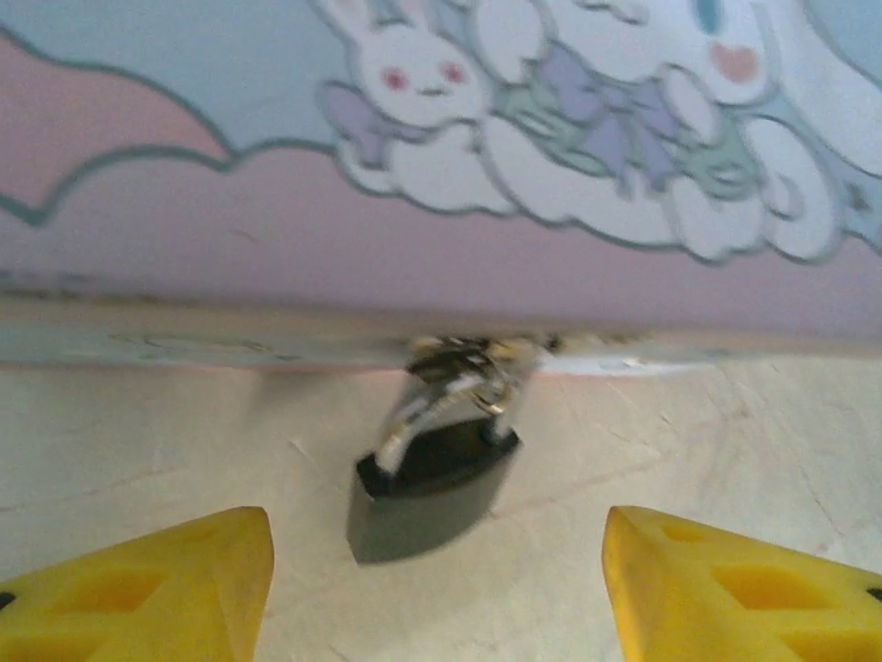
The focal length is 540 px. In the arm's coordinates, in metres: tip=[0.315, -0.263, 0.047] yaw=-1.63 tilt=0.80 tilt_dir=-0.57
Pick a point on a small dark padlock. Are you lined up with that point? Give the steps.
Small dark padlock: pixel (430, 480)
Going straight down, the gripper lands at: (399, 527)
Offset right in the image ≈ -0.003 m
Offset up in the image ≈ 0.010 m
Image right, in the arm's axes = (cos(yaw), sin(yaw)) = (cos(-1.63), sin(-1.63)) = (-0.059, -0.998)
Image up, in the arm's axes = (-sin(yaw), cos(yaw)) = (0.998, -0.059)
Move = offset right × image right + offset up × image up = -0.003 × (-0.059, -0.998) + 0.010 × (0.998, -0.059) = (0.010, 0.002) m
New position = tip + move = (0.315, -0.263) + (0.010, 0.002) = (0.325, -0.261) m
Length of the move = √(0.010² + 0.002²) = 0.010 m
Lined up (within 0.02 m)? 0.010 < 0.02, so yes
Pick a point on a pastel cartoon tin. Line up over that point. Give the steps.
Pastel cartoon tin: pixel (414, 166)
Going straight down, the gripper lands at: (399, 527)
Offset right in the image ≈ -0.025 m (measured parallel to the ground, though from here the point appears right of the landing spot)
Offset up in the image ≈ 0.040 m
Image right, in the arm's axes = (cos(yaw), sin(yaw)) = (cos(-1.63), sin(-1.63)) = (-0.059, -0.998)
Image up, in the arm's axes = (-sin(yaw), cos(yaw)) = (0.998, -0.059)
Move = offset right × image right + offset up × image up = -0.025 × (-0.059, -0.998) + 0.040 × (0.998, -0.059) = (0.041, 0.023) m
New position = tip + move = (0.315, -0.263) + (0.041, 0.023) = (0.356, -0.240) m
Length of the move = √(0.041² + 0.023²) = 0.047 m
Lined up before moving (within 0.02 m)? 0.047 ≥ 0.02, so no
